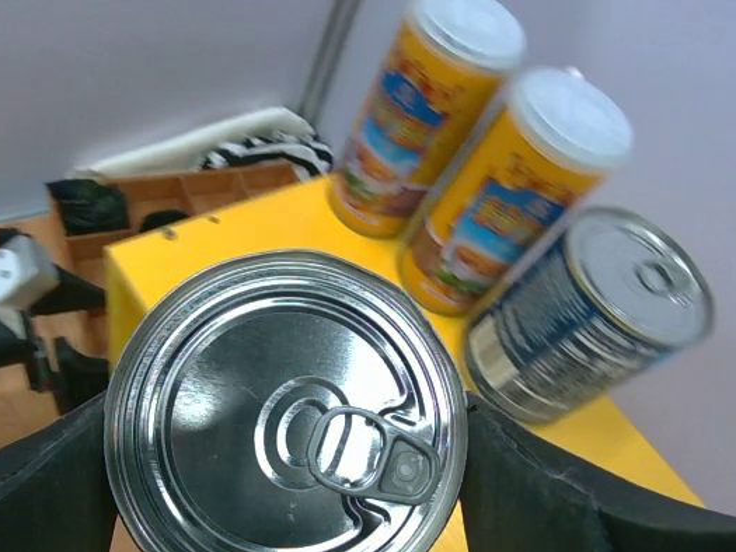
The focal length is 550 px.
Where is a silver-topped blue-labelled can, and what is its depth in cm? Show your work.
Pixel: (613, 300)
Edge pixels: (545, 252), (617, 382)
Apparent size = sqrt((617 - 545)^2 + (382 - 252)^2) = 149 px
Actual size: about 7.6 cm
Distance = focal length * actual size / apparent size = 550 * 7.6 / 149 = 28.1 cm
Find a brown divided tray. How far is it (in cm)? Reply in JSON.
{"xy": [189, 192], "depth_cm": 78.8}
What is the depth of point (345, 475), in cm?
11.7
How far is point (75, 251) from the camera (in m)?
0.678
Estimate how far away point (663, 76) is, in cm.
48.4
